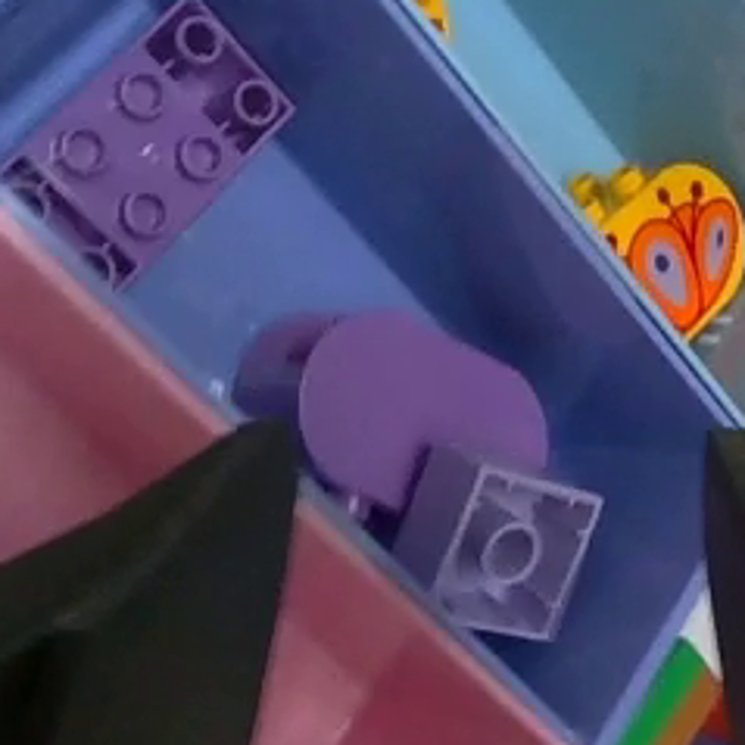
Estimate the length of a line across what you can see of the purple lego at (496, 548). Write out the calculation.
True size ≈ 3.7 cm
Edges: (403, 518), (575, 575)
Size in pixels = √((575 − 403)² + (575 − 518)²) = 181 px
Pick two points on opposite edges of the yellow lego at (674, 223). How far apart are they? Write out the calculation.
True size ≈ 4.2 cm
Edges: (631, 167), (730, 294)
Size in pixels = √((730 − 631)² + (294 − 167)²) = 161 px
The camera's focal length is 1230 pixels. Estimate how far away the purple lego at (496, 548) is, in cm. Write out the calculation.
Distance = focal length × true size ÷ size in pixels = 1230 × 3.7 ÷ 181 = 25.1 cm
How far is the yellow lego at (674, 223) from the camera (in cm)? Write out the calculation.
Distance = focal length × true size ÷ size in pixels = 1230 × 4.2 ÷ 161 = 32.1 cm
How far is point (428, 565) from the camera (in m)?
0.239
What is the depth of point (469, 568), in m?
0.244
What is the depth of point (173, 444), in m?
0.209
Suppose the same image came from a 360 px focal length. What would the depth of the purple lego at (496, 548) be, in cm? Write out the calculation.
Distance = focal length × true size ÷ size in pixels = 360 × 3.7 ÷ 181 = 7.4 cm
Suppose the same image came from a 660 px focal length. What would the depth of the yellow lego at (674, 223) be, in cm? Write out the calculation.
Distance = focal length × true size ÷ size in pixels = 660 × 4.2 ÷ 161 = 17.2 cm
